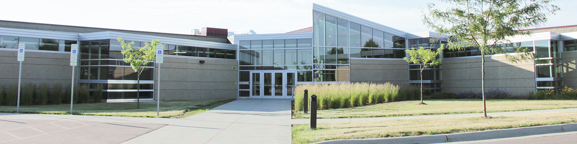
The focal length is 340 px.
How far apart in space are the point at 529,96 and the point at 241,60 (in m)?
16.7

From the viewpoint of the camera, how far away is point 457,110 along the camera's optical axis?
12.1 m

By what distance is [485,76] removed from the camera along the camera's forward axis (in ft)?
68.0

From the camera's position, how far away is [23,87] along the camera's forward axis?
640 inches

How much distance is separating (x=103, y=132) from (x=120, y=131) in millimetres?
331

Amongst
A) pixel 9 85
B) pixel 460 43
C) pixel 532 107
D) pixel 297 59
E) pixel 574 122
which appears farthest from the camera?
pixel 297 59

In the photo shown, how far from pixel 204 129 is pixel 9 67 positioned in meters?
14.2

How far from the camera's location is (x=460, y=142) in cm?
654

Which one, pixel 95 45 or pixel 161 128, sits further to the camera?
pixel 95 45

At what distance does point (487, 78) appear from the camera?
20610 mm

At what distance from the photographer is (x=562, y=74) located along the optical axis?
1877cm

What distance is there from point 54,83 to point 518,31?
2047 cm

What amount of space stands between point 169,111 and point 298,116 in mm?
4875

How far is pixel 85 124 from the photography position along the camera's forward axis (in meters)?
9.03

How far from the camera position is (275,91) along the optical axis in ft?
68.7

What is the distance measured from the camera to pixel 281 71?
20.8 metres

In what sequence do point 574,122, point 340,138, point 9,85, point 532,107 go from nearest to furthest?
point 340,138 → point 574,122 → point 532,107 → point 9,85

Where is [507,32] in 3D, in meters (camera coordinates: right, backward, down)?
(6.19, -9.41, -1.12)

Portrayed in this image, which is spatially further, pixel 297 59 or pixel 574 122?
pixel 297 59

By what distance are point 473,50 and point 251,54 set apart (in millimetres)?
14105

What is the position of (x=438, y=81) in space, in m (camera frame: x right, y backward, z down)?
(10.02, -22.32, 0.63)

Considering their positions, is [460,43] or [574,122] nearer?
[574,122]

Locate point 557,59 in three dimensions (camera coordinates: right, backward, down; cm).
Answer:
(1524, -1879, -69)
